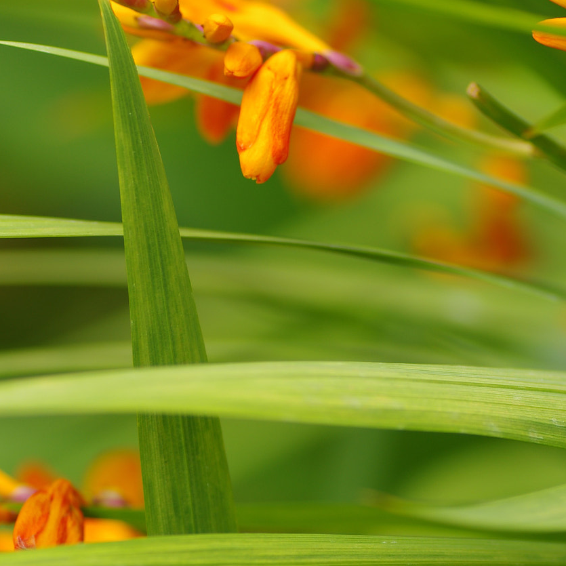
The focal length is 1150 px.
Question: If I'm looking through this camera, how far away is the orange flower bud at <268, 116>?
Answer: The camera is 0.241 m from the orange flower bud at <268, 116>.

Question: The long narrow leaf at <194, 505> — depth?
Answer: 0.235 m from the camera.

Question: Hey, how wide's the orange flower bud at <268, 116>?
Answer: roughly 0.011 m

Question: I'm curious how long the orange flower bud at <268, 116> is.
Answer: It measures roughly 0.028 m.

